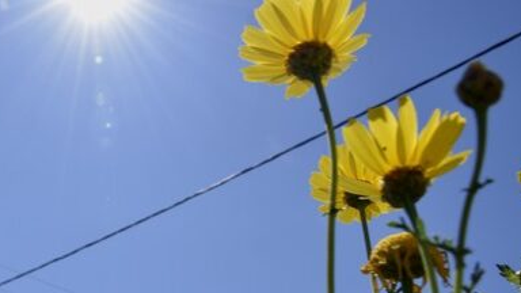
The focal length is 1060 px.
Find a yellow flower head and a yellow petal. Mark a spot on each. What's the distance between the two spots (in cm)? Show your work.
Yellow flower head: at (403, 152), depth ≈ 39.5 cm
Yellow petal: at (365, 148), depth ≈ 40.4 cm
Gap in the image plane ≈ 1.2 cm
Depth gap = 40.4 - 39.5 = 0.9 cm
Distance = sqrt(gap in the image plane^2 + depth gap^2) = sqrt(1.2^2 + 0.9^2) = 1.5 cm
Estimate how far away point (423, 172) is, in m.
0.39
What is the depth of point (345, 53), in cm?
47.1
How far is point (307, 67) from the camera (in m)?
0.46
